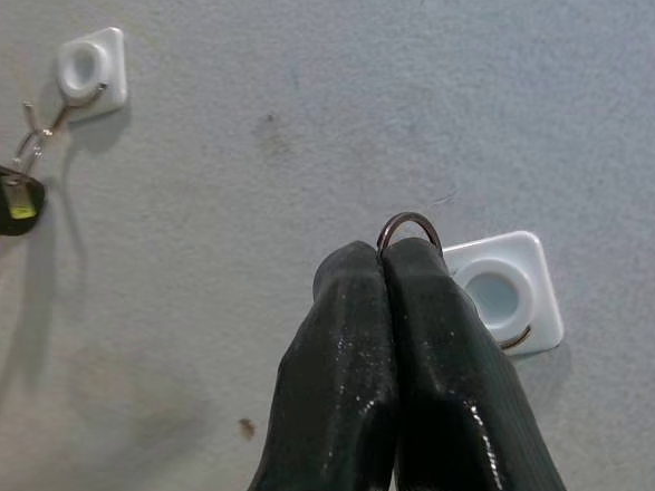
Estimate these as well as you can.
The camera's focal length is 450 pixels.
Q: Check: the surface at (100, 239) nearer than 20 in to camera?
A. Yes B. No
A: A. Yes
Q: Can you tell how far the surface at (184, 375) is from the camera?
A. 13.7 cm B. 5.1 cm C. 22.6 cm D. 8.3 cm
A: C. 22.6 cm
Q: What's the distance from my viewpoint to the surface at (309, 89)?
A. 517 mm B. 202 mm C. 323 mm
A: B. 202 mm
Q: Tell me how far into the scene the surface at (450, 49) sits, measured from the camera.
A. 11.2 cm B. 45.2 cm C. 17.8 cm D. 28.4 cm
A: C. 17.8 cm
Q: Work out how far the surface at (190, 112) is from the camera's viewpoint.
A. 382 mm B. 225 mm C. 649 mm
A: B. 225 mm
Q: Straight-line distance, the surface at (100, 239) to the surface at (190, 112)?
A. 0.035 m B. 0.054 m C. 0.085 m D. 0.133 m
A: C. 0.085 m
